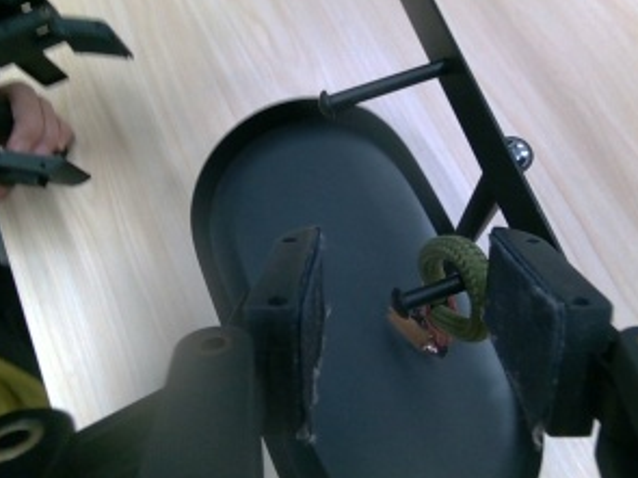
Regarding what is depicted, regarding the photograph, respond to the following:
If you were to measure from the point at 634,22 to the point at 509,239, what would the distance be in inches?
13.76

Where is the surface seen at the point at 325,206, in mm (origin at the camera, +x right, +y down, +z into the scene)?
(5, -23, 330)

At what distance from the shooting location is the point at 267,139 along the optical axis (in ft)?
1.136

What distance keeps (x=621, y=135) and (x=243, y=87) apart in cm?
27.8

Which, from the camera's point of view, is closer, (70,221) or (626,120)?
(626,120)

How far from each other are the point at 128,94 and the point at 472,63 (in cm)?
26.4

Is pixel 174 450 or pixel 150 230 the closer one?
pixel 174 450

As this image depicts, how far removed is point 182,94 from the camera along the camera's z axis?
37.0 cm

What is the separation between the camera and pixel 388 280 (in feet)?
1.018

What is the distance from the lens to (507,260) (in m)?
0.087

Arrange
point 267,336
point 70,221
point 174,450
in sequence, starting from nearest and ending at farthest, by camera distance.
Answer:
point 174,450, point 267,336, point 70,221

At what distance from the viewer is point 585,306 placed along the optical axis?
66 millimetres

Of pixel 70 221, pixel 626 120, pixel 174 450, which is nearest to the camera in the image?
pixel 174 450

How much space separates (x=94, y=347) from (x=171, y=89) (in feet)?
0.642

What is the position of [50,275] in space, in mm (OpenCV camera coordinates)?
(-187, 26, 349)

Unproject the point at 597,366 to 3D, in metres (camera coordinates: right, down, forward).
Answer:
(0.042, 0.019, 0.067)

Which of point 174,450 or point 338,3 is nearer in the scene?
point 174,450

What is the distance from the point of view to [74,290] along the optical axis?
1.126 feet

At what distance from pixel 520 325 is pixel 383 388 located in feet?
0.750

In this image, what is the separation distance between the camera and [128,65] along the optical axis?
1.256ft

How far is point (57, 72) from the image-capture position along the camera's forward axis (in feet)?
1.033

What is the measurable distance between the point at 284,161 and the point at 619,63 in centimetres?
25.6

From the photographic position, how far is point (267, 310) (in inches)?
2.91
